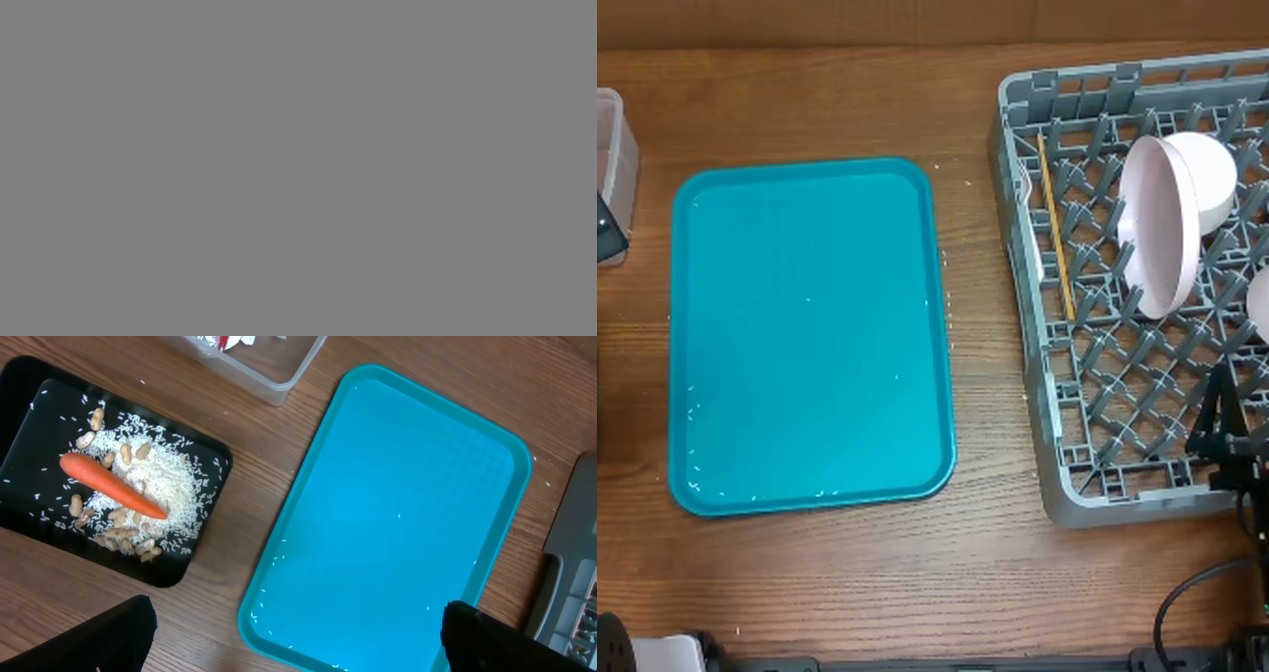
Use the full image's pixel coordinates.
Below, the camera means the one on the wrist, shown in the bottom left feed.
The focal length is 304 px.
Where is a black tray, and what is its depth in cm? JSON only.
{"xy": [27, 392], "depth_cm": 36.1}
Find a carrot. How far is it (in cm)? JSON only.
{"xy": [112, 486], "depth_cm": 35.5}
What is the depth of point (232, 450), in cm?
40.0
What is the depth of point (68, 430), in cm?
37.1
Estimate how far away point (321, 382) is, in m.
0.412
